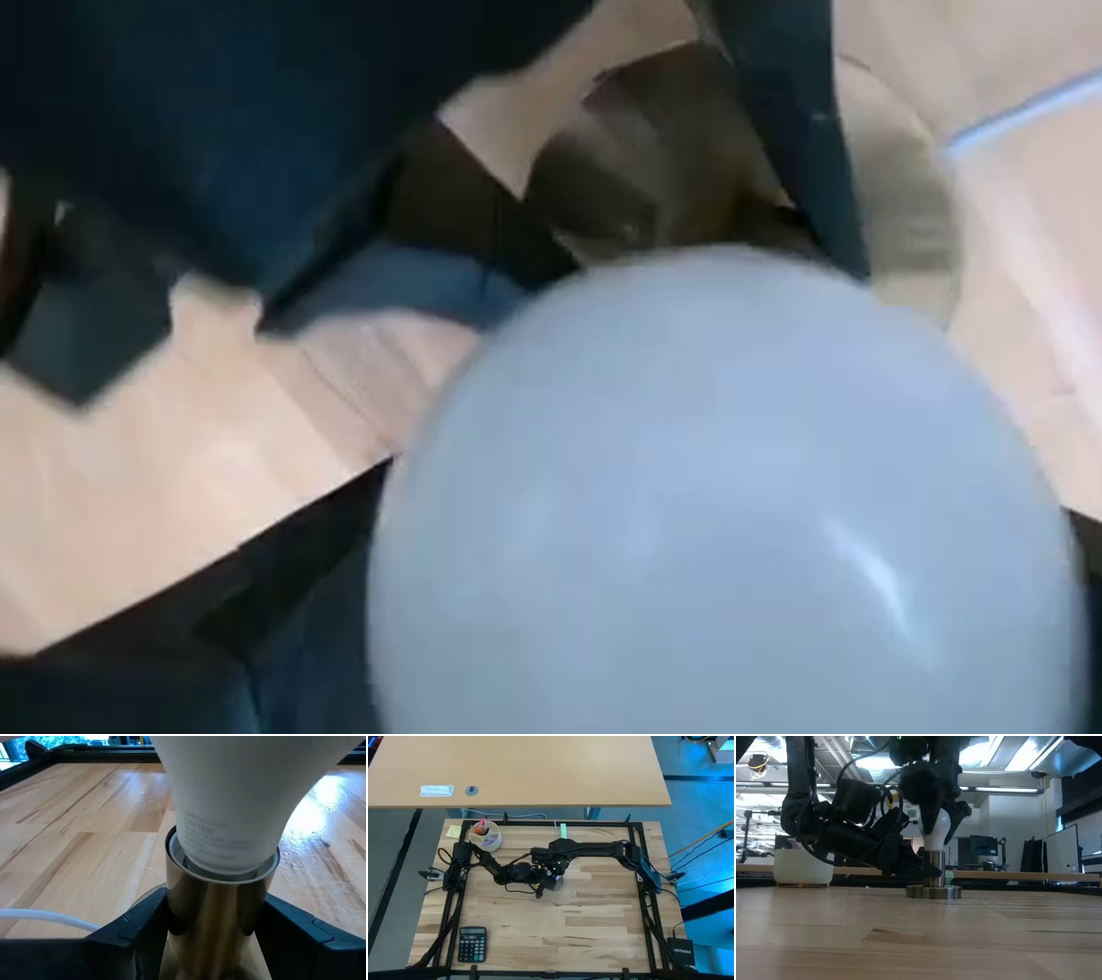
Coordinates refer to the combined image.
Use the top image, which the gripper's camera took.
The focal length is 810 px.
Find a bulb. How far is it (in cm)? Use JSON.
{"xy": [730, 529], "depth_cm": 6.2}
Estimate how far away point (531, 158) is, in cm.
19.7
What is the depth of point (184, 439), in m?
0.24
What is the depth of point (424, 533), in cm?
7.2
